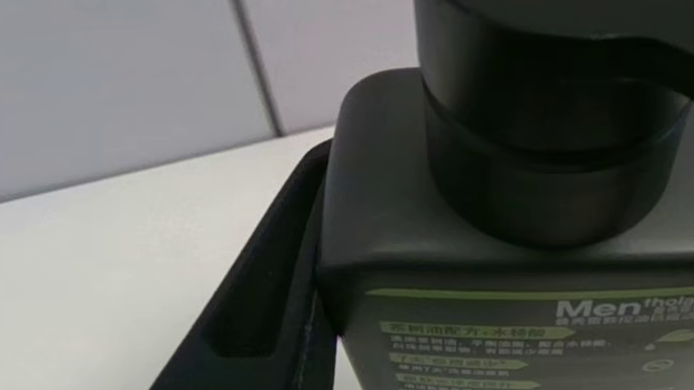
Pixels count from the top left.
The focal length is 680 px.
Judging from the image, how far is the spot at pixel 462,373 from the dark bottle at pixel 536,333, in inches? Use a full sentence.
In the real scene, the spot at pixel 462,373 and the dark bottle at pixel 536,333 are separated by 0.7 in, point to point.

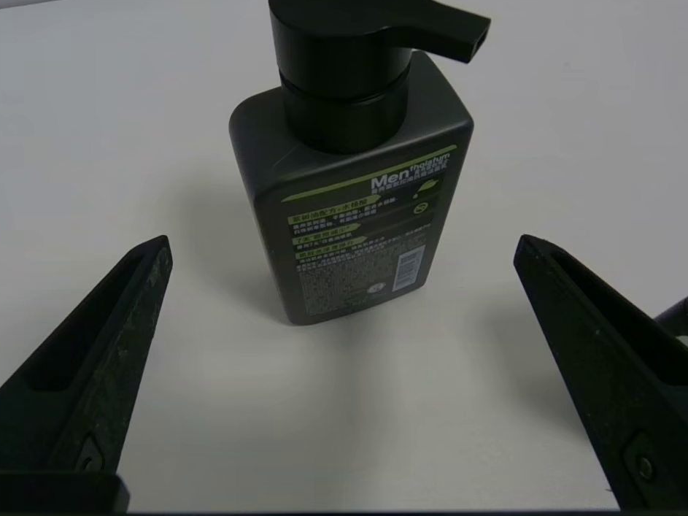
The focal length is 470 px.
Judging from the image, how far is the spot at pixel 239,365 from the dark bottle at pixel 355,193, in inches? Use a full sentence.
In the real scene, the spot at pixel 239,365 and the dark bottle at pixel 355,193 are separated by 4.2 in, point to point.

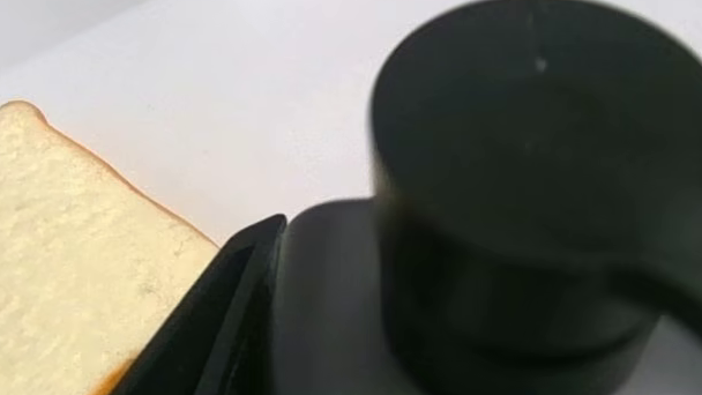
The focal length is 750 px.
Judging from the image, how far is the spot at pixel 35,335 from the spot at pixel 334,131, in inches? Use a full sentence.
In the real scene, the spot at pixel 35,335 and the spot at pixel 334,131 are separated by 4.5 in, point to point.

